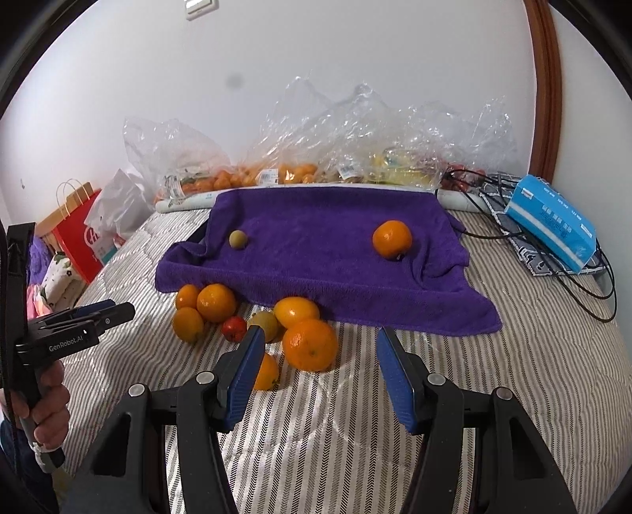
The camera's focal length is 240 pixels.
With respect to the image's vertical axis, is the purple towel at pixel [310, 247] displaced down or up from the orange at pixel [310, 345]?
Up
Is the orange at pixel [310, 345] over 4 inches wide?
Nope
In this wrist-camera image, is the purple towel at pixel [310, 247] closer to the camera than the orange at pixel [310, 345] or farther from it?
Farther
